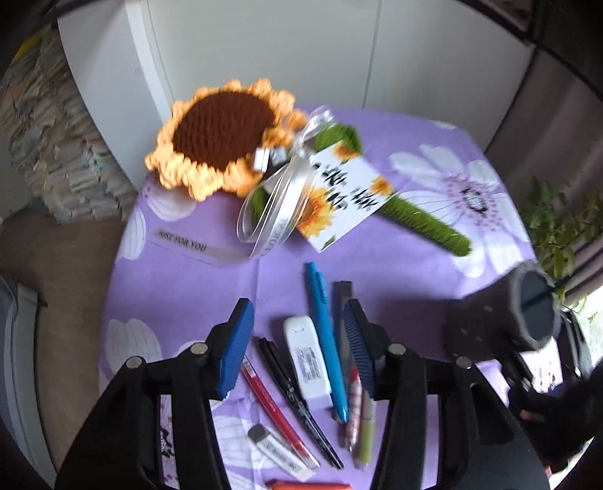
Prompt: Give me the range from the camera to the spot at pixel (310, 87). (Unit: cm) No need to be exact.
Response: 49cm

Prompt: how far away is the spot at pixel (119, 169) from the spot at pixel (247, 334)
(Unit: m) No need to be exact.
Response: 0.95m

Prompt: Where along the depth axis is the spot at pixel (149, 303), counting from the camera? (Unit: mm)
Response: 191mm

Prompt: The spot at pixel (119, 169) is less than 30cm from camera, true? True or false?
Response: False

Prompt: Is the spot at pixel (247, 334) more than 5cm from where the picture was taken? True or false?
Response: True

